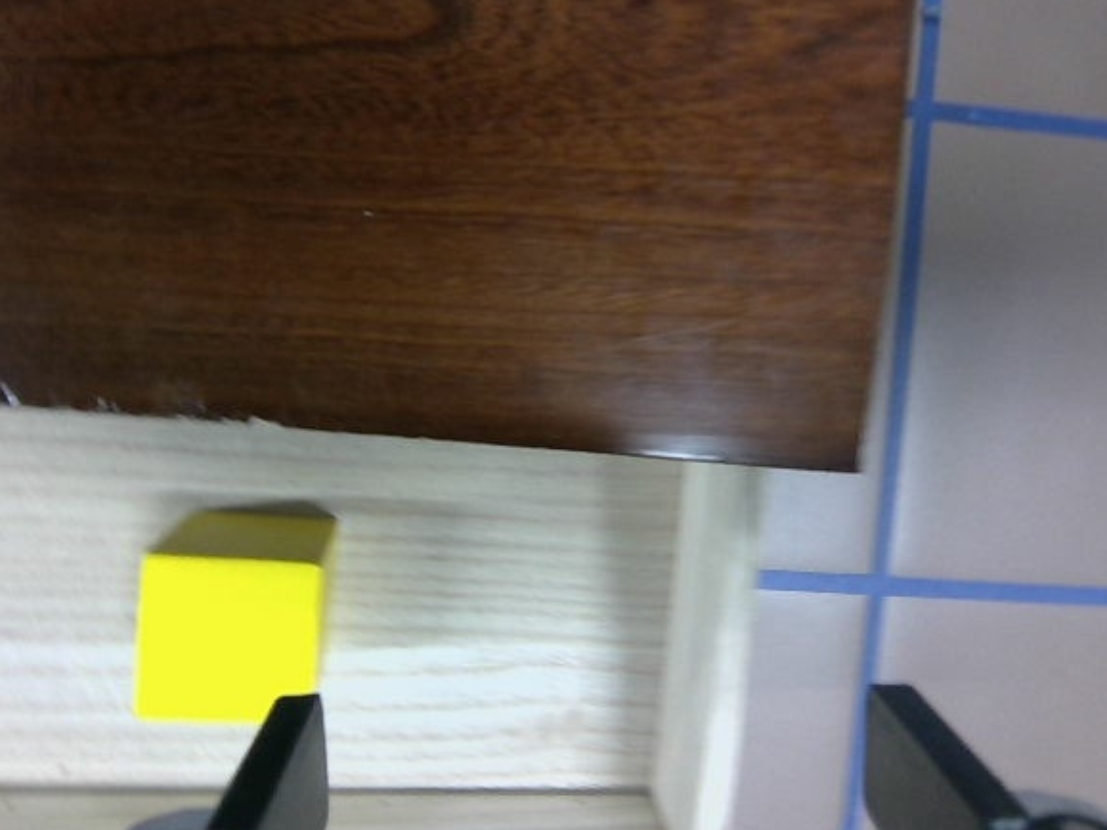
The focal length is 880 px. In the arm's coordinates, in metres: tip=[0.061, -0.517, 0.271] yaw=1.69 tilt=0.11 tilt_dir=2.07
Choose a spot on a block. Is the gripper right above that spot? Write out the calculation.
Block: pixel (232, 614)
Spot straight below the gripper: (504, 517)
Offset right in the image ≈ -0.085 m
Offset up in the image ≈ -0.013 m
Image right, in the arm's axes = (cos(yaw), sin(yaw)) = (cos(1.69), sin(1.69)) = (-0.119, 0.993)
Image up, in the arm's axes = (-sin(yaw), cos(yaw)) = (-0.993, -0.119)
Move = offset right × image right + offset up × image up = -0.085 × (-0.119, 0.993) + (-0.013) × (-0.993, -0.119) = (0.023, -0.083) m
Goal = tip + move = (0.061, -0.517) + (0.023, -0.083) = (0.084, -0.600) m
Distance to move = √(0.023² + (-0.083)²) = 0.086 m
Lined up (within 0.02 m)? 0.086 ≥ 0.02, so no
